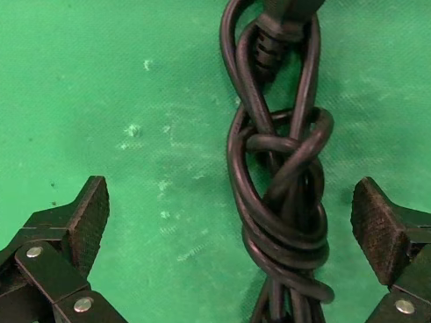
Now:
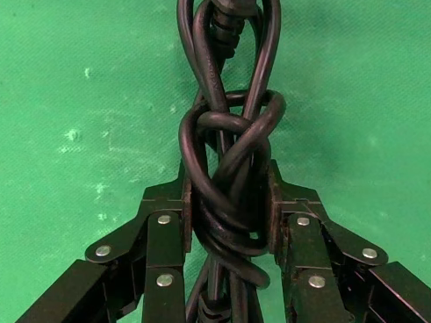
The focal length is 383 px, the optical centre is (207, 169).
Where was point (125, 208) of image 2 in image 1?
[187, 205]
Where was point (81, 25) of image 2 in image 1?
[139, 13]
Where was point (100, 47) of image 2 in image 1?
[160, 37]
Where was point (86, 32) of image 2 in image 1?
[145, 22]
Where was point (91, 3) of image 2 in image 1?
out of view
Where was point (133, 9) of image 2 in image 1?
out of view
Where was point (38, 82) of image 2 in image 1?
[95, 76]
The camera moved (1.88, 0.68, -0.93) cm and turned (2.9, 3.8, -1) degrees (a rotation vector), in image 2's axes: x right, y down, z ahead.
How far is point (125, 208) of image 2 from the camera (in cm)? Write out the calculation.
Match in image 1: (187, 205)
Lens distortion: small
With the camera's turn undone = (187, 205) rotated by (-2.9, -3.8, 1) degrees = (160, 224)
Shift in x = 160 - 125 = 35 px
Pixels from centre = 160 - 207 = -47 px
Depth = (focal length * move right - pixels from centre * move ahead) / shift = (383 * 1.88 - (-47) * (-0.93)) / 35 = (720.04 - 43.71) / 35 = 676.33 / 35 = 19.3 cm
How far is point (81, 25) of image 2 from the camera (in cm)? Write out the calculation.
Match in image 1: (139, 13)
Lens distortion: small
With the camera's turn undone = (139, 13) rotated by (-2.9, -3.8, 1) degrees = (117, 32)
Shift in x = 117 - 81 = 36 px
Pixels from centre = 117 - 207 = -90 px
Depth = (focal length * move right - pixels from centre * move ahead) / shift = (383 * 1.88 - (-90) * (-0.93)) / 36 = (720.04 - 83.7) / 36 = 636.34 / 36 = 17.7 cm
